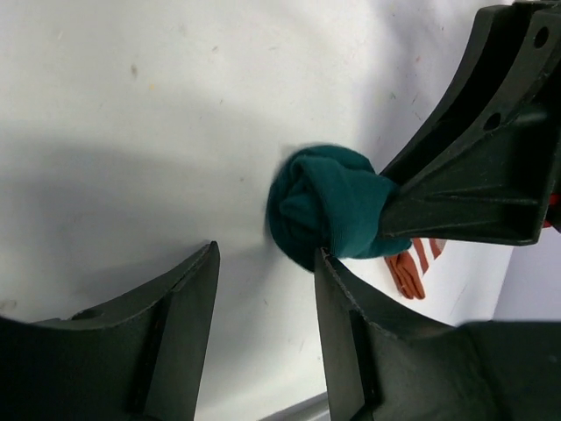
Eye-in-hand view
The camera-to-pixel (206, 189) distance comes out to 144 millimetres.
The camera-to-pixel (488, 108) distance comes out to 147 millimetres.
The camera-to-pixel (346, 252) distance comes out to 165 millimetres.
